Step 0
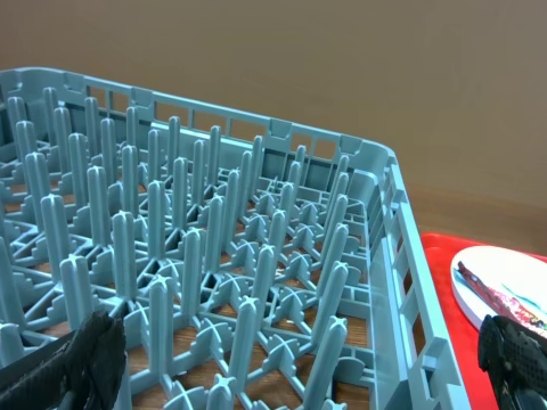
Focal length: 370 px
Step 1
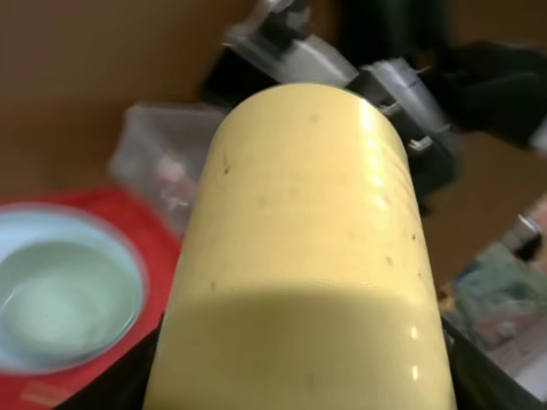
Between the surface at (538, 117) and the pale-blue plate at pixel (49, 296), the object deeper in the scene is the pale-blue plate at pixel (49, 296).
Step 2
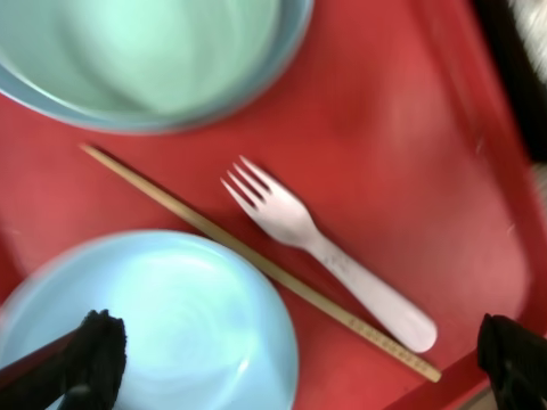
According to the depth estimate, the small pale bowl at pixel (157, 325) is 19.7 centimeters from the camera.
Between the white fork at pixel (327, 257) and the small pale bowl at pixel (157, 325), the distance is 9.7 centimeters.
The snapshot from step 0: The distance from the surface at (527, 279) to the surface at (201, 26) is 54.7 centimeters.
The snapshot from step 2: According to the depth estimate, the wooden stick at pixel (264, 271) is 20.4 centimeters from the camera.
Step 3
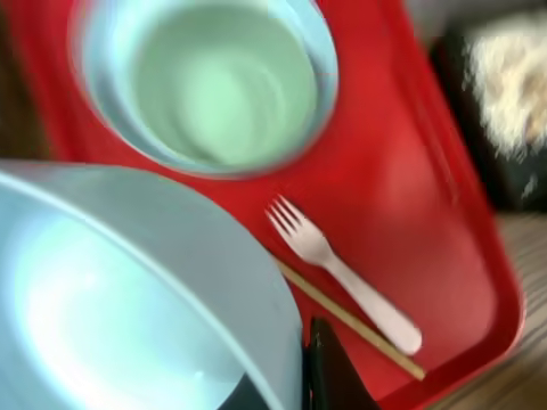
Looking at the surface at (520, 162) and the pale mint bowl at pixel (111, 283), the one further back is the surface at (520, 162).
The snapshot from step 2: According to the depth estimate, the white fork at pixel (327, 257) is 20.6 centimeters from the camera.
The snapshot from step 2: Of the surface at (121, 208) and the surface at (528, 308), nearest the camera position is the surface at (121, 208).
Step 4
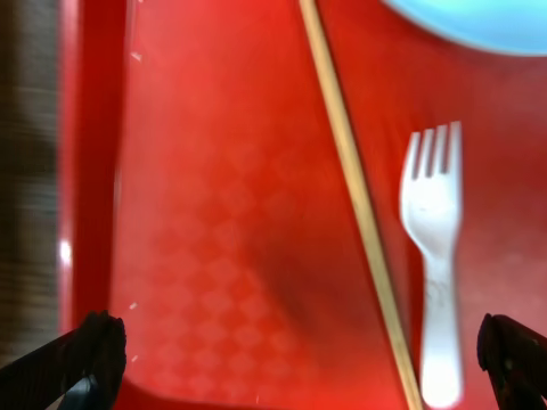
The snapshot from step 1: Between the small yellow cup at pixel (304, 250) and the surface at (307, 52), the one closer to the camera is the small yellow cup at pixel (304, 250).
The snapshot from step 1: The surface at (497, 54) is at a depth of 22.3 centimeters.
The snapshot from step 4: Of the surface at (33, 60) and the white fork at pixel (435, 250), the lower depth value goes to the surface at (33, 60).
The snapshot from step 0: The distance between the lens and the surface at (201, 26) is 53.9 centimeters.
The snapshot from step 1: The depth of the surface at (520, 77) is 21.9 centimeters.
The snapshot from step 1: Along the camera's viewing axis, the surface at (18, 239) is 40.7 centimeters out.
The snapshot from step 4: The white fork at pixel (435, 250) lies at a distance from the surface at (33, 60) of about 17.4 centimeters.
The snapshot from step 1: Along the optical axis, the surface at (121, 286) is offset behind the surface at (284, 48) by 23.8 centimeters.
